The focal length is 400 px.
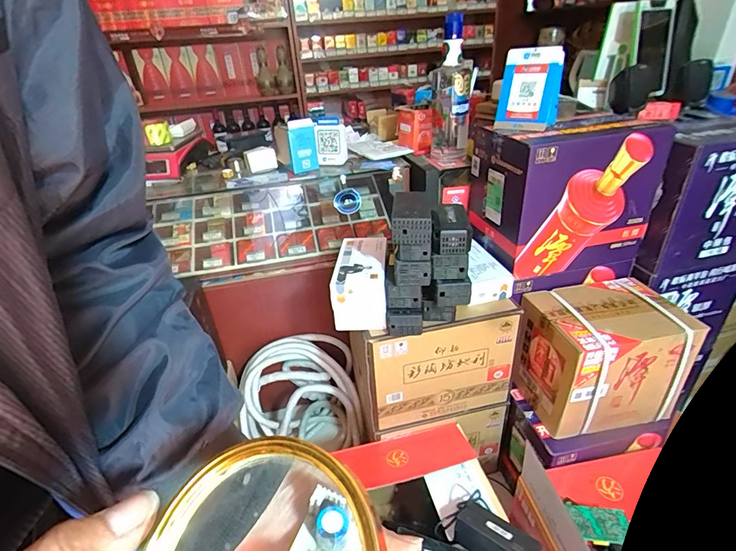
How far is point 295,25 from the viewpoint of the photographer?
1.981 m

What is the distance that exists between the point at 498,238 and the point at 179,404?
0.901 metres

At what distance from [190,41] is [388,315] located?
1.894 metres

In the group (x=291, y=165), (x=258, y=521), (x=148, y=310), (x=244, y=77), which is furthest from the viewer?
(x=244, y=77)

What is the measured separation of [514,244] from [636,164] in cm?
31.6

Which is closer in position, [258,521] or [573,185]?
[258,521]

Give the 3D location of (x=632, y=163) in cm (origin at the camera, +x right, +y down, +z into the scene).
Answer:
(59.1, -25.0, 89.4)

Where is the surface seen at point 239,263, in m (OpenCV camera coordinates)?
(-0.392, -0.036, 1.219)

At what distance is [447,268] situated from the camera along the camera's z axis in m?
0.848

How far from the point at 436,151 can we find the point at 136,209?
0.995 metres

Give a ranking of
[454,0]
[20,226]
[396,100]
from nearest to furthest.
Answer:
[20,226], [396,100], [454,0]

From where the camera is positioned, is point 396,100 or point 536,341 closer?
point 536,341

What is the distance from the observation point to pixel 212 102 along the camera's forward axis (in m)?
2.173

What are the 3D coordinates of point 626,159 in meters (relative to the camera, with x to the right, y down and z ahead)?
(0.573, -0.257, 0.887)

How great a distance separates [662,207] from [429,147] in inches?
23.95

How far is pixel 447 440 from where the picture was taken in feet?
3.384

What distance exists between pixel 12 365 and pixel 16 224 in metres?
0.060

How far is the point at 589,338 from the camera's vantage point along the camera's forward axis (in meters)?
0.859

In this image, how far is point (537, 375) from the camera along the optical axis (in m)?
1.002

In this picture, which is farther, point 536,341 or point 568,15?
point 568,15

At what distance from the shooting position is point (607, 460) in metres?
0.961

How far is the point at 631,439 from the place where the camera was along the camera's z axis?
0.978 m

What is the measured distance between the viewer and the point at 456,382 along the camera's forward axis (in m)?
1.015
